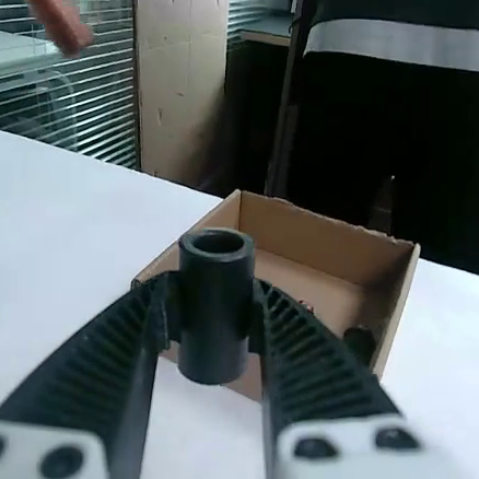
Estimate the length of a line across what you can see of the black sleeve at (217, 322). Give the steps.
Real size ≈ 4.2 cm
Edge pixels: (217, 229), (217, 384)
Size in the image = 384 − 229 = 155 px
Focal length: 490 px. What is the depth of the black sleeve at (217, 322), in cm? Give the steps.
Depth = focal length × real size / size in the image = 490 × 4.2 / 155 = 13.3 cm
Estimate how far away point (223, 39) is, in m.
1.419
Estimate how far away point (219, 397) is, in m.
0.296
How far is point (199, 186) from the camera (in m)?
1.503
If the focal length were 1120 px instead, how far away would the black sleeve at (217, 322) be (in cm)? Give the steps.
Depth = focal length × real size / size in the image = 1120 × 4.2 / 155 = 30.3 cm
